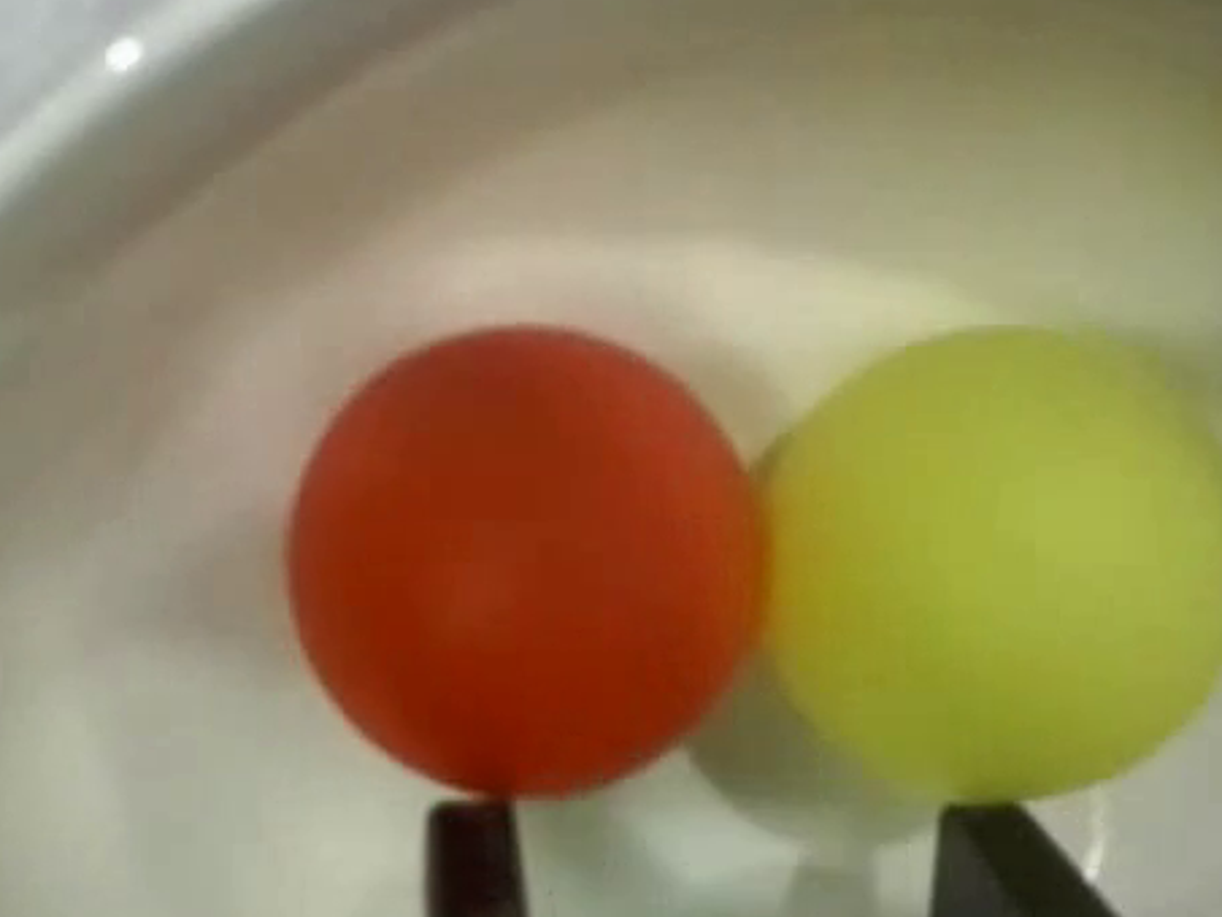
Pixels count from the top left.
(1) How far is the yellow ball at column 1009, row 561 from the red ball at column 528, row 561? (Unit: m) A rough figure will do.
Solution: 0.04
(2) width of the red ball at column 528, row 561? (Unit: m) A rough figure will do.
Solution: 0.04
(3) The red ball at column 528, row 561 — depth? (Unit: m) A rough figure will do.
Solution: 0.16
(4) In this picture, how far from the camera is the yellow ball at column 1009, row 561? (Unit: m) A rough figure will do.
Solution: 0.17
